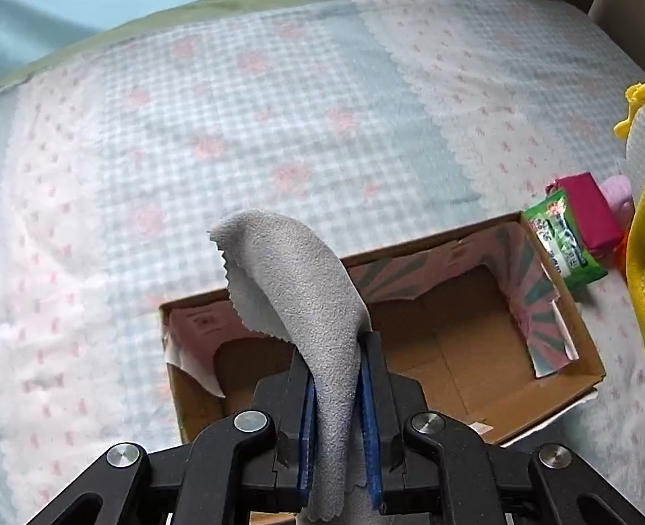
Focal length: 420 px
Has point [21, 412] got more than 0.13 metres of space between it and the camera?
yes
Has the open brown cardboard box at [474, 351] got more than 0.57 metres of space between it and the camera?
no
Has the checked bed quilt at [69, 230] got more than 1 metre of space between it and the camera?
no
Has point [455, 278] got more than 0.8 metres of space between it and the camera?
no
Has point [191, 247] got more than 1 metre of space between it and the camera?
no
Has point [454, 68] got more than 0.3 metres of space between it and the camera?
yes
